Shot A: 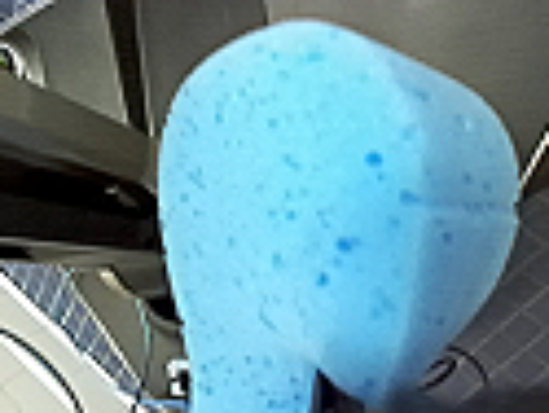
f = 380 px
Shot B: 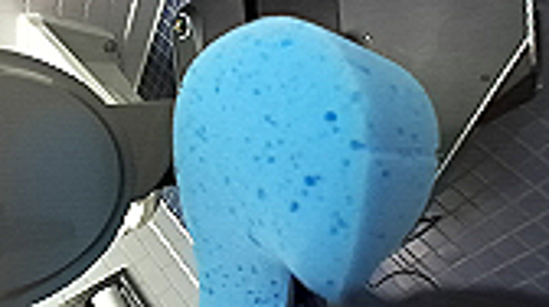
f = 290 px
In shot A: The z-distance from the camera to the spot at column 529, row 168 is 30 cm.
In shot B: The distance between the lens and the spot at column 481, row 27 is 36 cm.
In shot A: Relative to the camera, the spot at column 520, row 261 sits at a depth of 61 cm.
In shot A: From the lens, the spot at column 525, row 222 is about 59 cm away.
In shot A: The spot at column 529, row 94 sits 29 cm from the camera.
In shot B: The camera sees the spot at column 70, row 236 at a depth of 16 cm.
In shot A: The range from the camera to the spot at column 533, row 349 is 64 cm.
